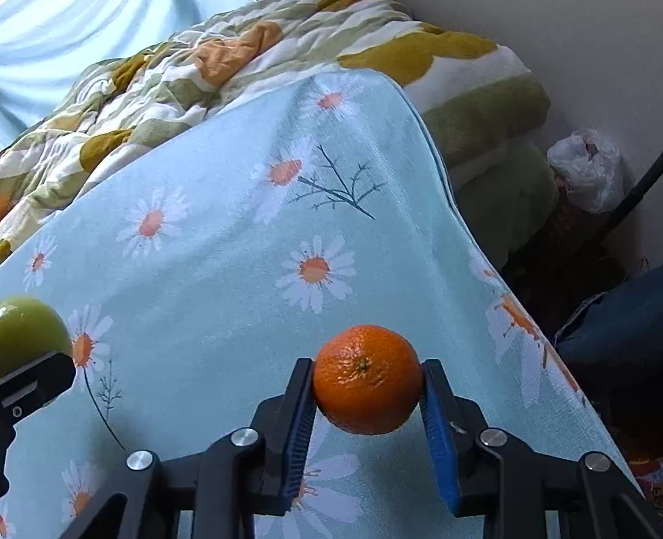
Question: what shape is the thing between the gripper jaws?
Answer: It's round, slightly flattened like a squashed ball.

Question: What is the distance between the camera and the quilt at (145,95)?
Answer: 0.731 m.

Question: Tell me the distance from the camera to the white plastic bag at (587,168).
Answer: 0.473 m.

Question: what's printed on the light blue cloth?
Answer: It has white daisy-like flowers with orange centers and a few dark thin stems.

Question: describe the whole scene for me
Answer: A black gripper holds an orange mandarin over a light blue floral cloth, with a green fruit at the left edge next to another black gripper part. Behind the cloth is rumpled bedding in white, green, mustard and orange. A white plastic bag sits by the wall on the right, near some dark items.

